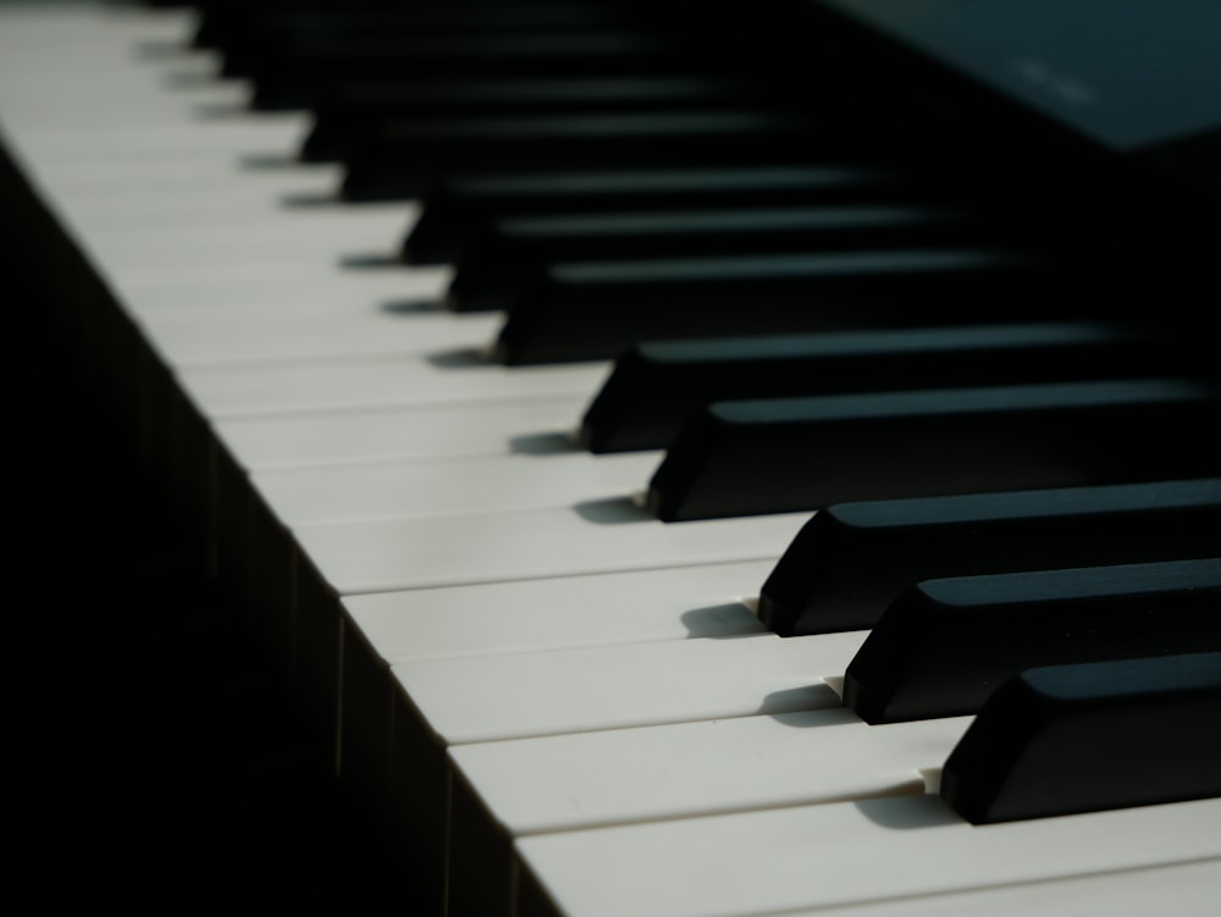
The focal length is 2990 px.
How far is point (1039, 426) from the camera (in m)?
0.37
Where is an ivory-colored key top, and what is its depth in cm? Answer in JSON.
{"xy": [528, 545], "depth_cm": 34.6}
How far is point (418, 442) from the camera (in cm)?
37.8
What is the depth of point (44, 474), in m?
0.49
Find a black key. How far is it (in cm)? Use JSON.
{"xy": [858, 366], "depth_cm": 39.1}
